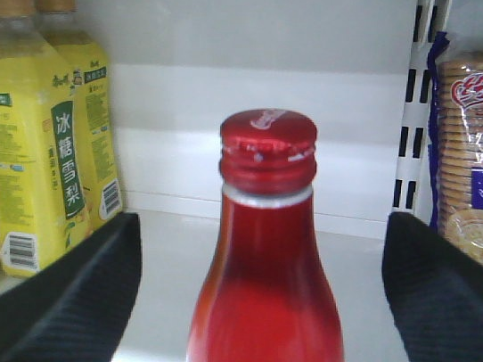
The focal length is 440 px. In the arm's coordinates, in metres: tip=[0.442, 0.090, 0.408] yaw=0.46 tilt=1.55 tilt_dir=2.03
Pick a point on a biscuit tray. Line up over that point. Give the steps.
Biscuit tray: pixel (456, 312)
Where the gripper would land: (263, 257)
Gap right in the image ≈ 0.034 m
Gap up in the image ≈ -0.038 m
Image right, in the arm's axes = (cos(yaw), sin(yaw)) = (cos(0.46), sin(0.46)) = (0.896, 0.444)
Image up, in the arm's axes = (-sin(yaw), cos(yaw)) = (-0.444, 0.896)
Move = gap right × image right + gap up × image up = 0.034 × (0.896, 0.444) + (-0.038) × (-0.444, 0.896) = (0.047, -0.019) m
New position = tip + move = (0.442, 0.090) + (0.047, -0.019) = (0.489, 0.071) m
Distance to move = √(0.047² + (-0.019)²) = 0.051 m
Already lined up (within 0.02 m)? 0.051 ≥ 0.02, so no
